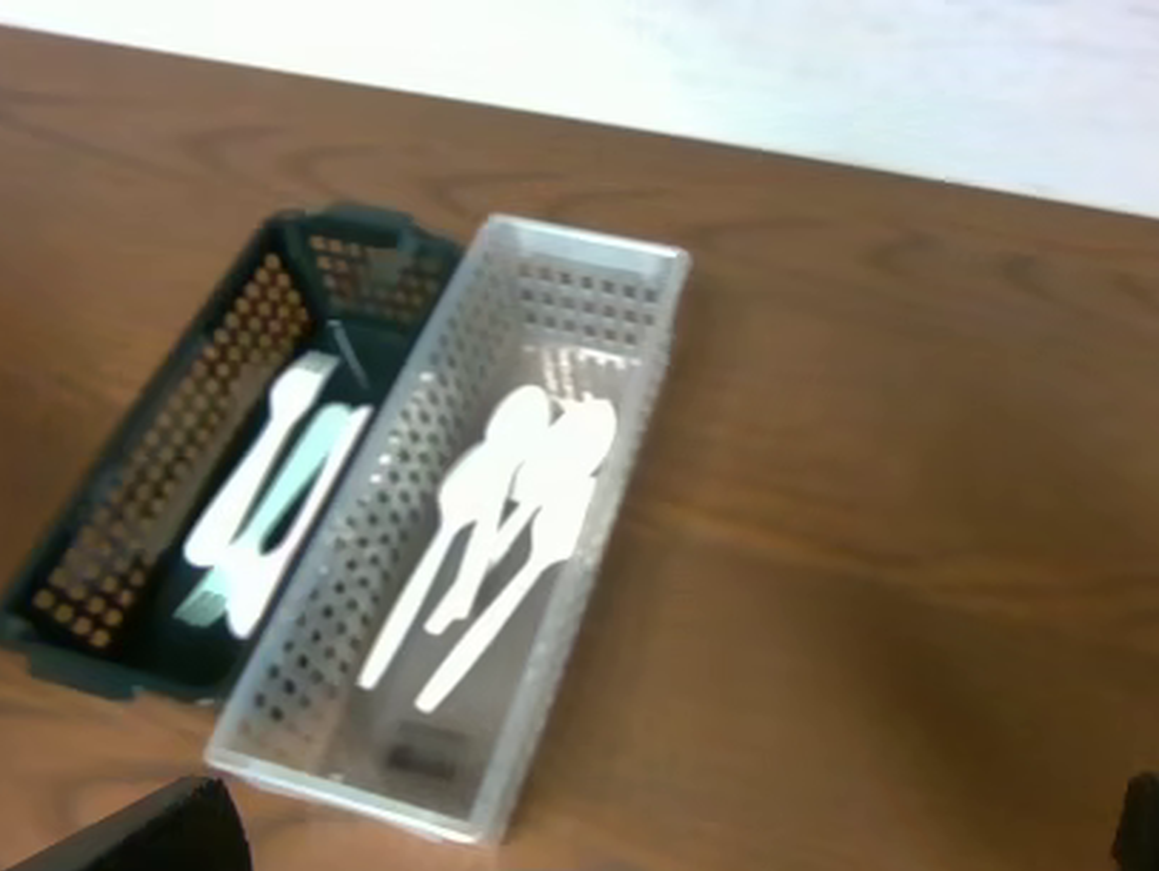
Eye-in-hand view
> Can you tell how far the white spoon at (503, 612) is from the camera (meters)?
Roughly 0.514 m
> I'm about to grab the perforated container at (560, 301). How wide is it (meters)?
Roughly 0.132 m
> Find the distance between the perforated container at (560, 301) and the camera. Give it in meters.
Roughly 0.585 m
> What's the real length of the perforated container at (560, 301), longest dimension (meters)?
Roughly 0.332 m
